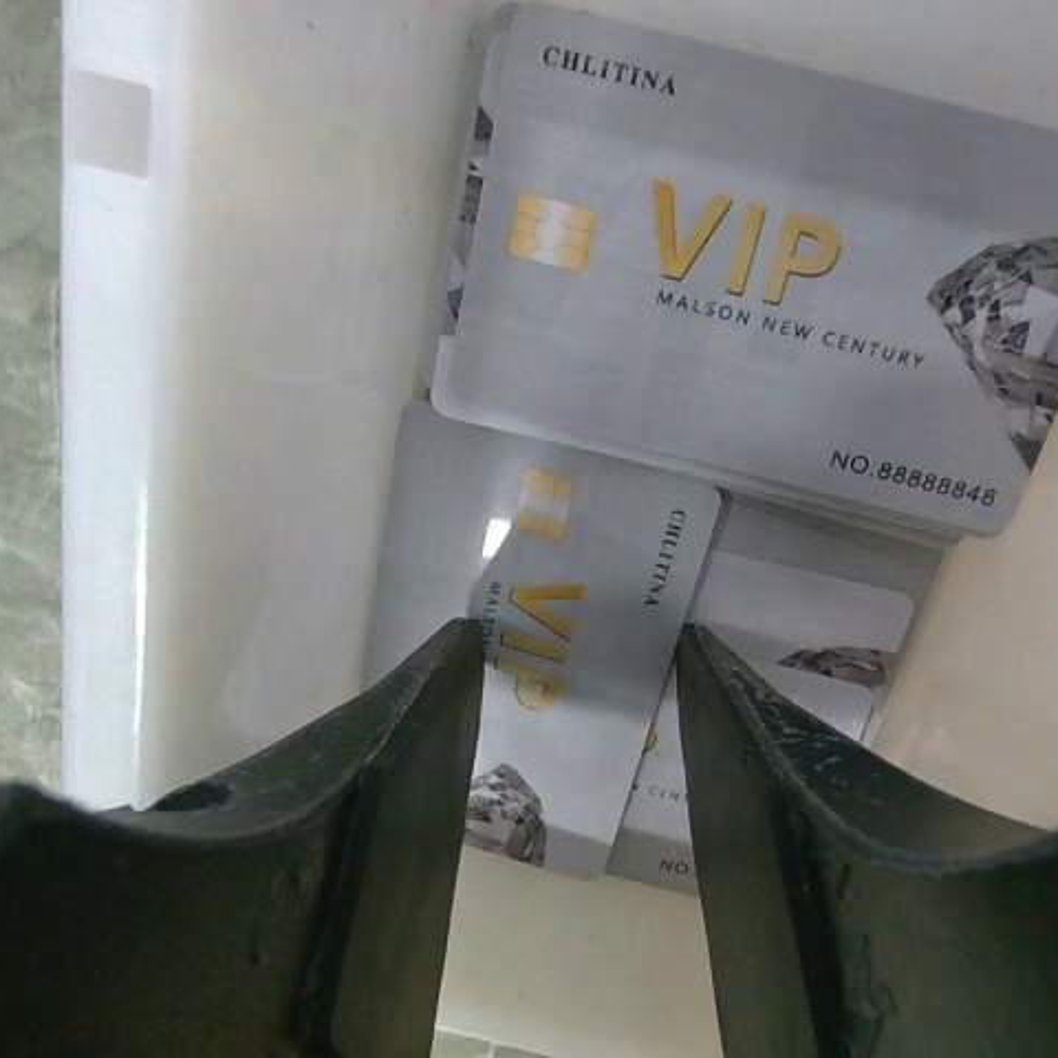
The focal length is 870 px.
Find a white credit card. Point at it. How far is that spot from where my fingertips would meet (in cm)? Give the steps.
Where the fingertips would meet: at (593, 643), depth ~ 14.9 cm
White credit card: at (752, 274), depth ~ 13.1 cm
Forward = object depth - fingertip depth = 13.1 - 14.9 = -1.8 cm
Right of the fingertips ~ 2.4 cm
Down from the fingertips ~ -5.8 cm
Straight-line distance = sqrt(forward**2 + right**2 + down**2) = sqrt((-1.8)**2 + 2.4**2 + (-5.8)**2) = 6.5 cm
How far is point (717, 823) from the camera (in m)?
0.096
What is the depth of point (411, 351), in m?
0.146
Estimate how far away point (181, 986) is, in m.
0.048
